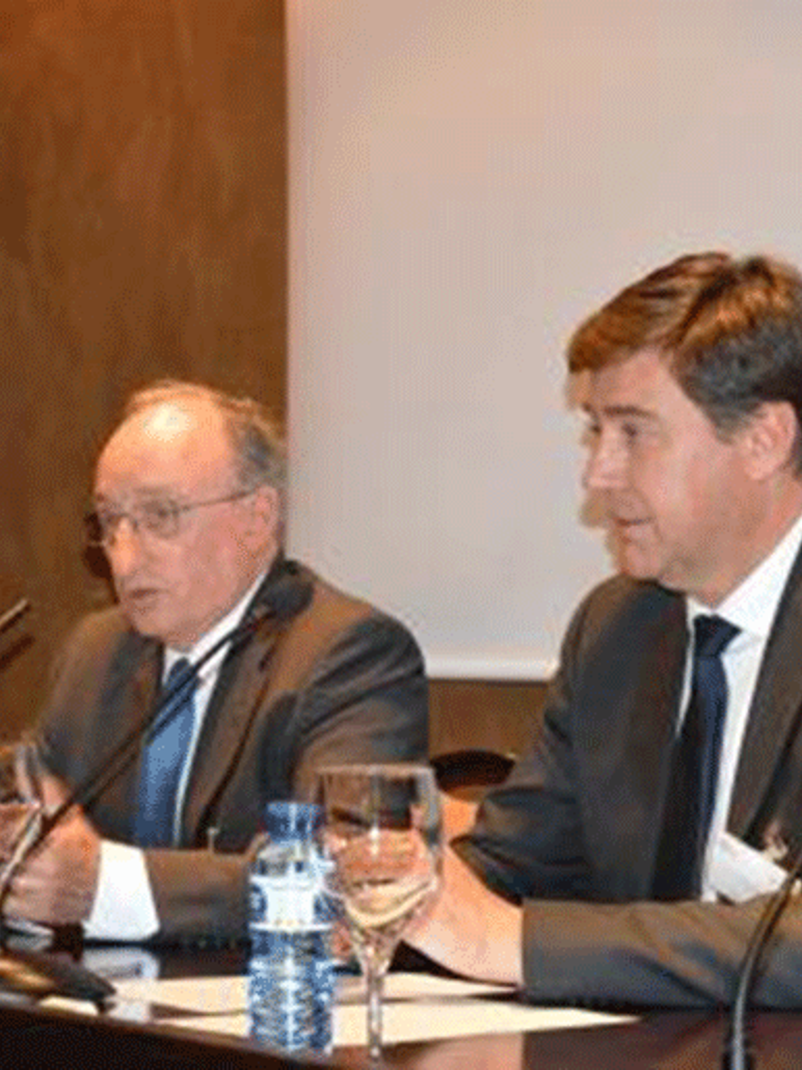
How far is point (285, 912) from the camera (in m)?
3.268
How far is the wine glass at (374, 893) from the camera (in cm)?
316.5
